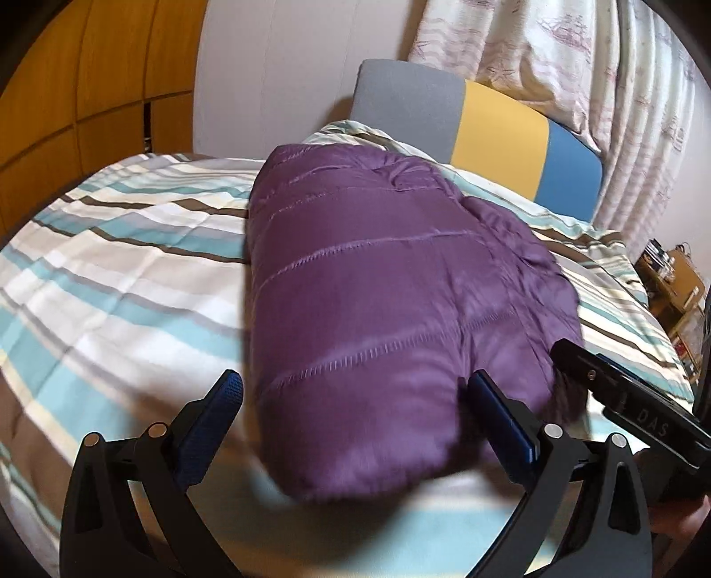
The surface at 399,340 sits 11 cm from the camera.
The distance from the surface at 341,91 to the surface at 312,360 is 131 cm.
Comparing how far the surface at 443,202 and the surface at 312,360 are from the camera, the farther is the surface at 443,202.
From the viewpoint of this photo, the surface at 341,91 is 100 cm away.
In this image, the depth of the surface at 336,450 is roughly 9 cm.
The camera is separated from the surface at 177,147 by 110 cm.
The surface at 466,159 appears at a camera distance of 83 cm.
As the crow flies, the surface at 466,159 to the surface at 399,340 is 95 cm.
